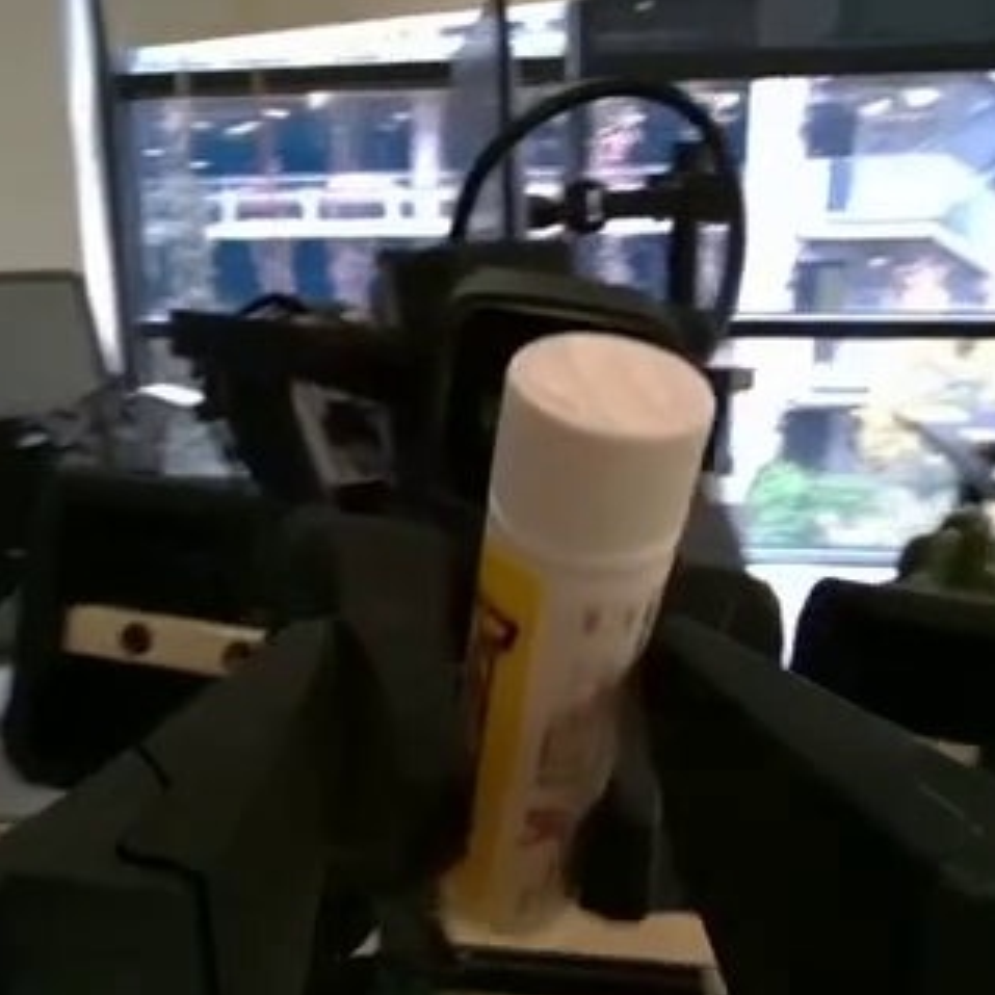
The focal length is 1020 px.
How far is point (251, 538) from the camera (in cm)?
20.3
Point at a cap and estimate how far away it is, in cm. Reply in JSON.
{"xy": [609, 403], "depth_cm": 8.7}
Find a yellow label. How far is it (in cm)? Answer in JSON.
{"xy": [509, 591], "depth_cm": 9.6}
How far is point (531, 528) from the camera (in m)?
0.091
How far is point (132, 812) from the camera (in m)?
0.065
